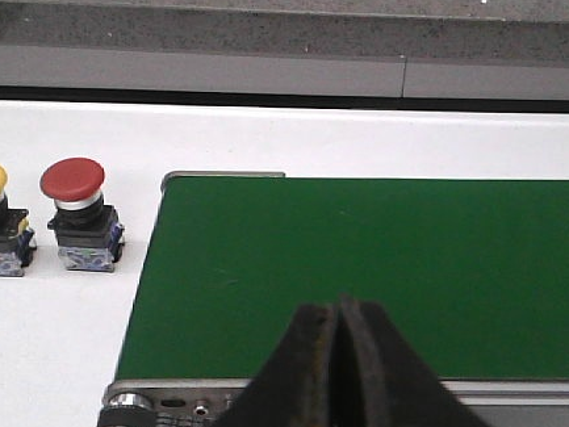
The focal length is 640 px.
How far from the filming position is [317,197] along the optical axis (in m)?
0.407

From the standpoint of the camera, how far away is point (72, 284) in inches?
17.71

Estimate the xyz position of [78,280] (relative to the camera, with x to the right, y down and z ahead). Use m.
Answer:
(-0.139, 0.045, 0.453)

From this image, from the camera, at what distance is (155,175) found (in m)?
0.531

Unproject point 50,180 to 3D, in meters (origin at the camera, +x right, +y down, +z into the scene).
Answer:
(-0.144, -0.021, 0.413)

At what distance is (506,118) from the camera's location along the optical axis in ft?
1.903

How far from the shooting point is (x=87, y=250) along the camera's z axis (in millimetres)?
442

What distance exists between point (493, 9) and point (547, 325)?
0.306 meters

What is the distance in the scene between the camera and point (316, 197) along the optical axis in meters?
0.407

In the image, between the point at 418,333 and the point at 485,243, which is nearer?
the point at 418,333

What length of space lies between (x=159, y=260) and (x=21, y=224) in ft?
0.415

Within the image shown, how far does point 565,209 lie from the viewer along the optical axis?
1.298ft

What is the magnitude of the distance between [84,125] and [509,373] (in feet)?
1.382

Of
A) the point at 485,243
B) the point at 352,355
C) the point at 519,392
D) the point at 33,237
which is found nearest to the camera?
the point at 352,355

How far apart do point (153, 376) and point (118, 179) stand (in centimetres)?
24.6

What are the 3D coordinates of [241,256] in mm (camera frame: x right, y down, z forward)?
(-25, 25, 373)

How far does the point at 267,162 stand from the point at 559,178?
24.2cm

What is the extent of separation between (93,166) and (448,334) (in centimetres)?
24.5

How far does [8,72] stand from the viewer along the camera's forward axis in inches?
23.69

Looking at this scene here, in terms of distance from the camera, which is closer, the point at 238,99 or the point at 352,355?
the point at 352,355

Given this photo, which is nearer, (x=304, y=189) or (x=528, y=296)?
(x=528, y=296)

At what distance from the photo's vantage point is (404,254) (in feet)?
1.220

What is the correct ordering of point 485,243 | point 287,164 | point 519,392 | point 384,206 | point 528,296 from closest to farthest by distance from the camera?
point 519,392 → point 528,296 → point 485,243 → point 384,206 → point 287,164
